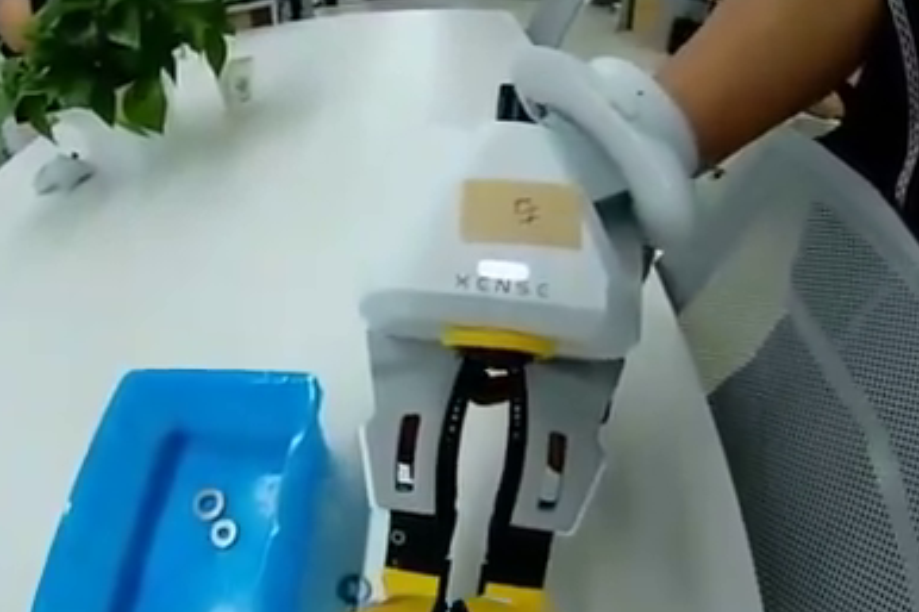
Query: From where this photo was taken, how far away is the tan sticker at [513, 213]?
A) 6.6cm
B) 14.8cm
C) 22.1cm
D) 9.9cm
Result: D) 9.9cm
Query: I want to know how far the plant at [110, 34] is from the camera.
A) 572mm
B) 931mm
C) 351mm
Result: C) 351mm
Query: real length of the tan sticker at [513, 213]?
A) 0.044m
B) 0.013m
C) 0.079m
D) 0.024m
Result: D) 0.024m
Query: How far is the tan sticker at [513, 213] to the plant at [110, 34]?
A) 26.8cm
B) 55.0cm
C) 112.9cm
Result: B) 55.0cm
